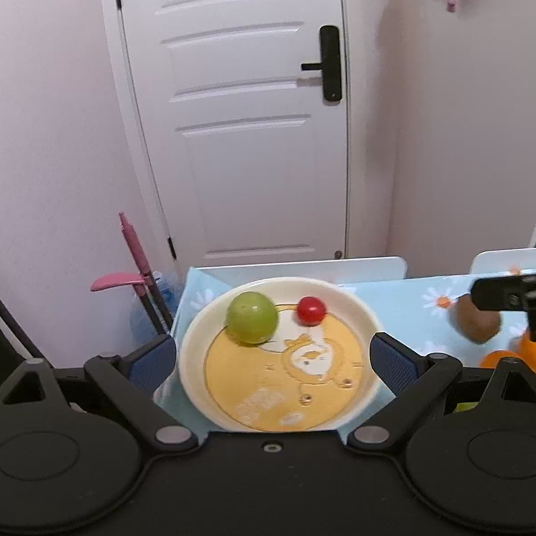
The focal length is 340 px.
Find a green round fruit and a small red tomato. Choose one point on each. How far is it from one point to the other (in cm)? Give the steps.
Green round fruit: at (252, 317), depth ≈ 32.5 cm
Small red tomato: at (311, 310), depth ≈ 35.3 cm
Offset across the image ≈ 6.1 cm
Depth offset = 35.3 - 32.5 = 2.8 cm
Distance = sqrt(offset across the image^2 + depth offset^2) = sqrt(6.1^2 + 2.8^2) = 6.7 cm
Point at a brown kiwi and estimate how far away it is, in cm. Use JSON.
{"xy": [476, 322], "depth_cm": 31.3}
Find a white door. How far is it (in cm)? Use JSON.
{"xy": [240, 108], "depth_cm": 108.8}
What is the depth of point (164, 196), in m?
1.293
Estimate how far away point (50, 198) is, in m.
0.706
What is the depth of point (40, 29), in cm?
54.3
